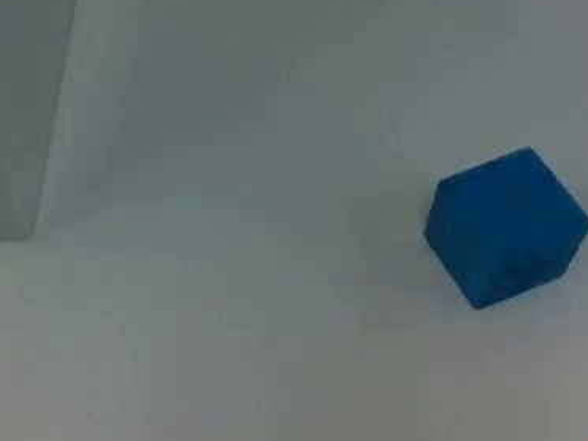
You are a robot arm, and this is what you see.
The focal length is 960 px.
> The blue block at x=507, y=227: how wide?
6.9 cm
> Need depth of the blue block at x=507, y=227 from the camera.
44.2 cm
